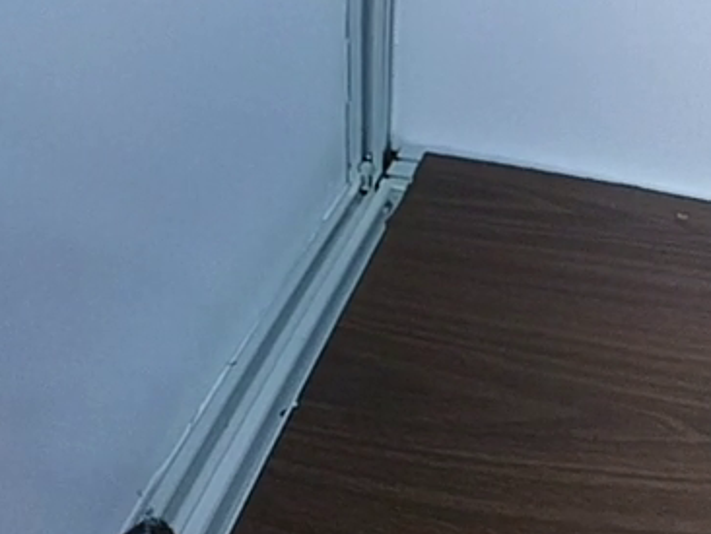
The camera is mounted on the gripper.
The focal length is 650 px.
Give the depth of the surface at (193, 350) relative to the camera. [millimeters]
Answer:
approximately 309 mm
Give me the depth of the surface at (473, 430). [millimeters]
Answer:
approximately 292 mm
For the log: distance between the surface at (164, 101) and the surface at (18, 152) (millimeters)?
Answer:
approximately 86 mm
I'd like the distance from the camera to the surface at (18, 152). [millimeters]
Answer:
approximately 184 mm
